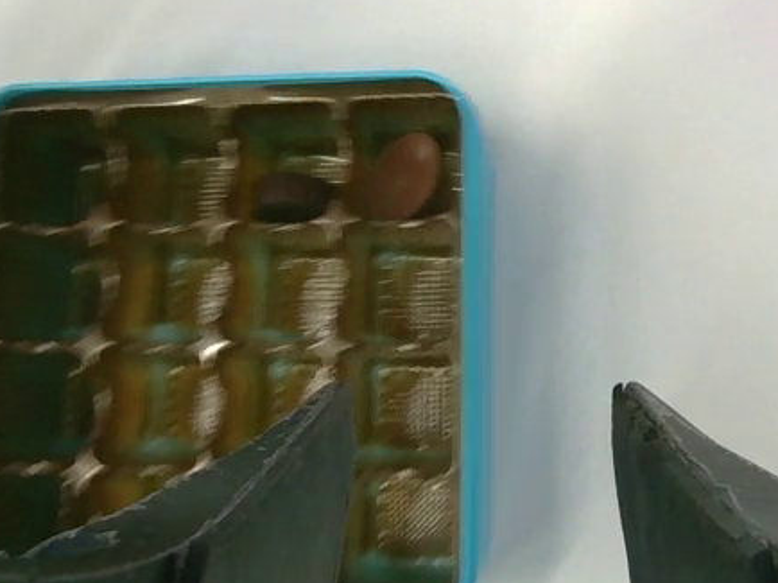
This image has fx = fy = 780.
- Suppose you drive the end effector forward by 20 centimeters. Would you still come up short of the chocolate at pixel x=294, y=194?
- No
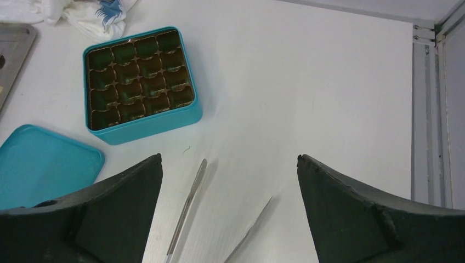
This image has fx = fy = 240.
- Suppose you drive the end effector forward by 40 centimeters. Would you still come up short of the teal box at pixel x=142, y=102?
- No
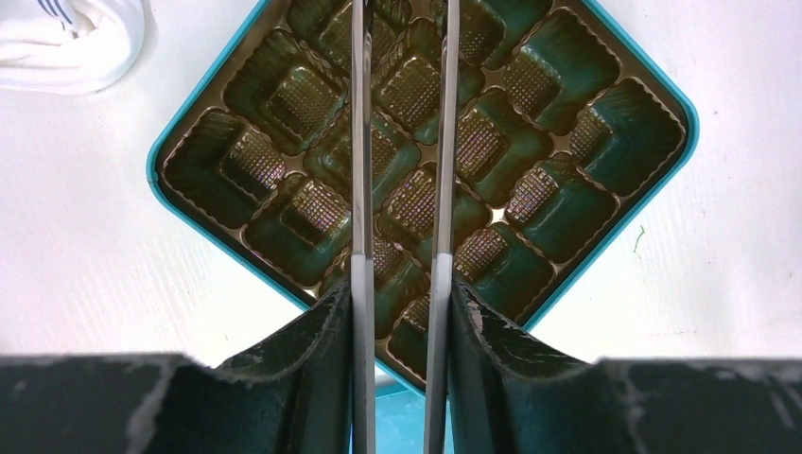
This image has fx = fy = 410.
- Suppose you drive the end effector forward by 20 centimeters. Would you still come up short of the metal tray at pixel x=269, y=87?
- No
